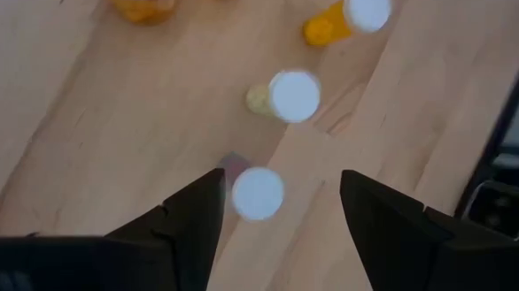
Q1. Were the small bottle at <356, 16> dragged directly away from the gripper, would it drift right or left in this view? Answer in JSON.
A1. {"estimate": "right"}

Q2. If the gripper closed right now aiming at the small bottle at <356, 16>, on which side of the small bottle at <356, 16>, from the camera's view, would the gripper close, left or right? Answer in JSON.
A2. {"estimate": "left"}

